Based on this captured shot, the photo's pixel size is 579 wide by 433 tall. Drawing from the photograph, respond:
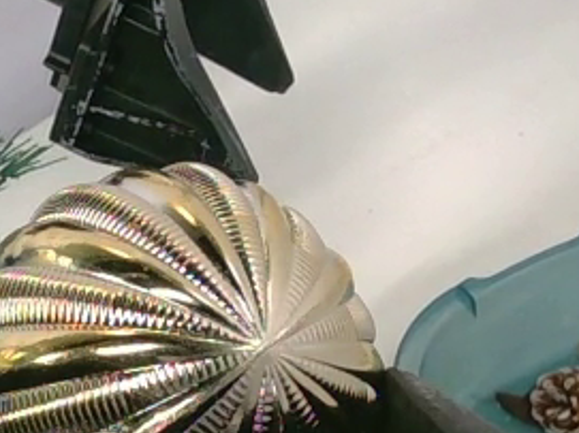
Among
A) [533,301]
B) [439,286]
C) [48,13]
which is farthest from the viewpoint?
[48,13]

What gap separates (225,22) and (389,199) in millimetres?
303

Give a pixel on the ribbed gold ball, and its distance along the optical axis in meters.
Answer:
(167, 385), 0.120 meters

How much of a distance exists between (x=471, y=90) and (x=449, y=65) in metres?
0.039

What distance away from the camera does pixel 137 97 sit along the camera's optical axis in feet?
1.080

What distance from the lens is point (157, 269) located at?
0.128m

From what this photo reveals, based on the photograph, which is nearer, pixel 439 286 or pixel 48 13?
pixel 439 286

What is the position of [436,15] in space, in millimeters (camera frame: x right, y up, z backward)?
(134, 185, -824)

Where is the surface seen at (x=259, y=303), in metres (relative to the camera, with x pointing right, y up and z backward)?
(-0.005, -0.014, -0.130)

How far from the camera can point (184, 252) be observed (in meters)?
0.130

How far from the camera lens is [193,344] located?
0.123 metres

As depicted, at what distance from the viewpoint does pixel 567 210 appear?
2.143 feet

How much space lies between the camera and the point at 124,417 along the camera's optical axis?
119mm

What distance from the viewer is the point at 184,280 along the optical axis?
0.128 m

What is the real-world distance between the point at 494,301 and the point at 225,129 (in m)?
0.257

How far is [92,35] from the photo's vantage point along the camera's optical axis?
30.8 cm

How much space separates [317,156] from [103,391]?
614mm

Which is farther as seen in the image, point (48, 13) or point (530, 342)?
point (48, 13)
